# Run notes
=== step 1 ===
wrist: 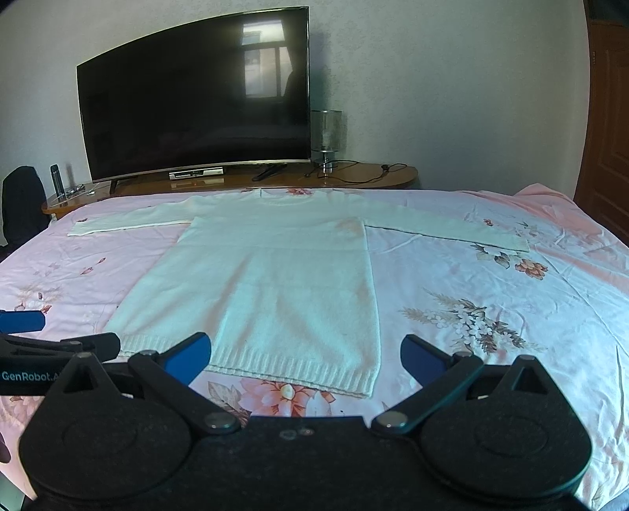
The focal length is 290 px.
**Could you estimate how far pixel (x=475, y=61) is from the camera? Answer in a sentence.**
From the lens, pixel (x=475, y=61) is about 104.1 cm away.

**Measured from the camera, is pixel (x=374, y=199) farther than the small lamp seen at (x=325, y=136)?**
nope

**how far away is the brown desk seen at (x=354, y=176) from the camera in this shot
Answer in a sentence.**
By my estimate, the brown desk seen at (x=354, y=176) is 118.9 cm from the camera.

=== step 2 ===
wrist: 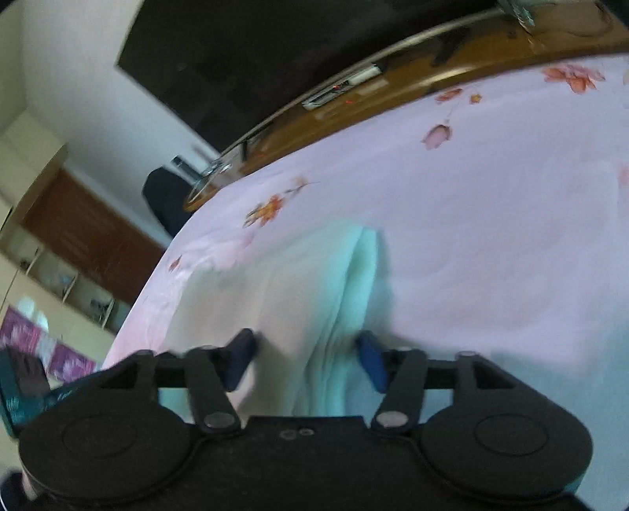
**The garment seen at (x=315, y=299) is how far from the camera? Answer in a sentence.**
From where the picture was taken, the garment seen at (x=315, y=299) is about 14.1 cm away.

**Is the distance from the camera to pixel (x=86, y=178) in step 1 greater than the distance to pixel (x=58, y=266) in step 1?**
yep

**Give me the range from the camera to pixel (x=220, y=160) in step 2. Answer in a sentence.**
The z-distance from the camera to pixel (x=220, y=160) in step 2 is 146.6 cm.

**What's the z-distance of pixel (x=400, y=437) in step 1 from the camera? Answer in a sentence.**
The camera sees pixel (x=400, y=437) in step 1 at a depth of 5.1 cm.

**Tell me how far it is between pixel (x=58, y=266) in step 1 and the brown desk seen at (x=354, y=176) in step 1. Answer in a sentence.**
Going straight from pixel (x=58, y=266) in step 1 to the brown desk seen at (x=354, y=176) in step 1 covers 109.7 cm.

